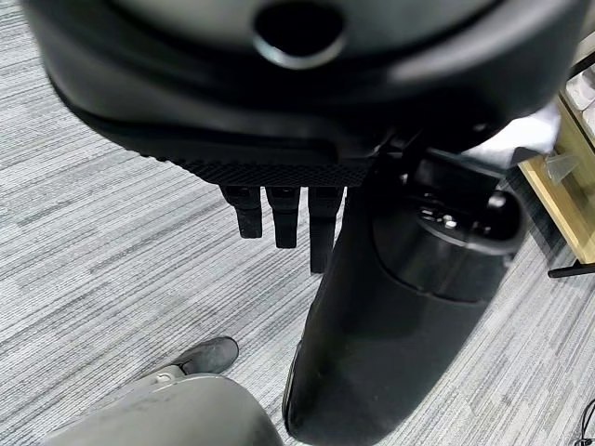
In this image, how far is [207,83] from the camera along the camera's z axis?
0.155 ft

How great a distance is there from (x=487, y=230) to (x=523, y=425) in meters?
1.083

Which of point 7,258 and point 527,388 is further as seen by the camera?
point 527,388

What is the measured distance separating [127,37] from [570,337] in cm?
142.5

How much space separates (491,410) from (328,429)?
913 mm

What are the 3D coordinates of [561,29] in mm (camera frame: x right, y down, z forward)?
(38, -31, 42)

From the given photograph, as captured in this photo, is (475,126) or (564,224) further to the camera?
(564,224)

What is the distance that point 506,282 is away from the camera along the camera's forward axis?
89.2 cm

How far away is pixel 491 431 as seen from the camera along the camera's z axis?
72.8cm

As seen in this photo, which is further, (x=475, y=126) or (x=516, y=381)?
(x=516, y=381)

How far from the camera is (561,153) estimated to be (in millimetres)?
892

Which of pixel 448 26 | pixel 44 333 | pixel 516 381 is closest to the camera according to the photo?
pixel 448 26

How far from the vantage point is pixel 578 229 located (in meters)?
0.895

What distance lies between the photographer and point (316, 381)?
0.246 feet

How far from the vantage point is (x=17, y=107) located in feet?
1.755

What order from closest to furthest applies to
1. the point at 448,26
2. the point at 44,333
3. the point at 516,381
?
1. the point at 448,26
2. the point at 44,333
3. the point at 516,381

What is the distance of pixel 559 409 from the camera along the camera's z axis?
89.3 cm

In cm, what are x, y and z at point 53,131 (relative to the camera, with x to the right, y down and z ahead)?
(-50.8, -20.3, 54.7)

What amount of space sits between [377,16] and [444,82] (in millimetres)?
15

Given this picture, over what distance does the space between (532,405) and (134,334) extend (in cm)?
107.9

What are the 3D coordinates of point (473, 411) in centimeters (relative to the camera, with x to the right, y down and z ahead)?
(41.2, 45.0, 71.5)

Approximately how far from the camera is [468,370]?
28.87 inches

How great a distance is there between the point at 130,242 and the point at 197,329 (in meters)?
0.212
